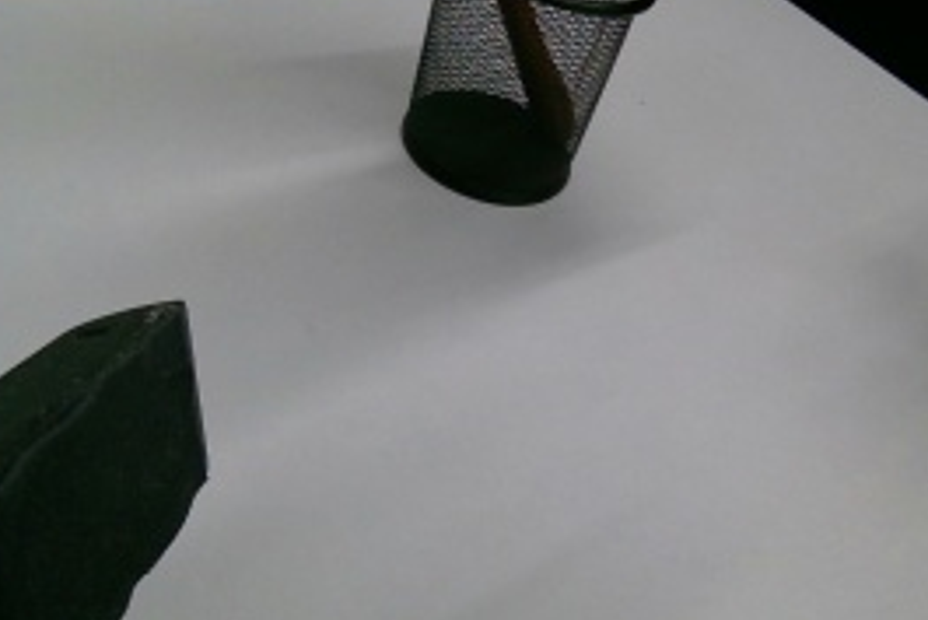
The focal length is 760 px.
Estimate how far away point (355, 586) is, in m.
0.208
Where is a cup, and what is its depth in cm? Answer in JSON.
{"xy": [523, 33], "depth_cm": 28.4}
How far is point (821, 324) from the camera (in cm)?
35.7
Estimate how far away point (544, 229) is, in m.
0.339
